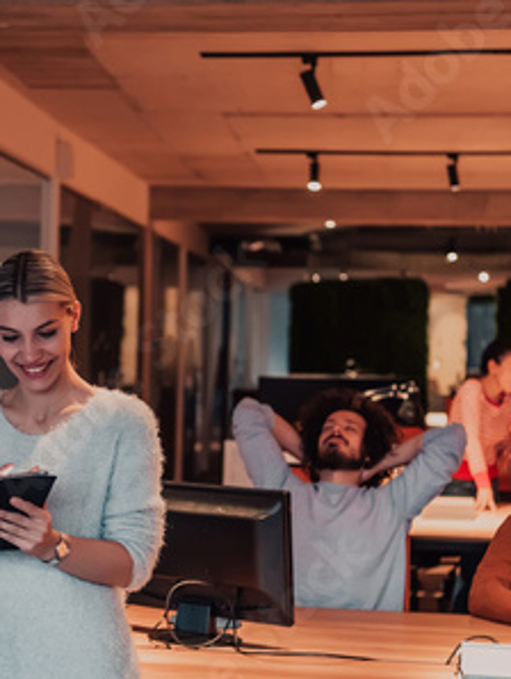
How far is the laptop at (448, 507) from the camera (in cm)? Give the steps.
Opposite edges: (421, 511), (478, 513)
Actual size ≈ 24.8 cm
Apparent size = √((478 - 421)² + (513 - 511)²) = 57 px
Focal length ≈ 1340 px
Distance = focal length × actual size / apparent size = 1340 × 24.8 / 57 = 583.0 cm
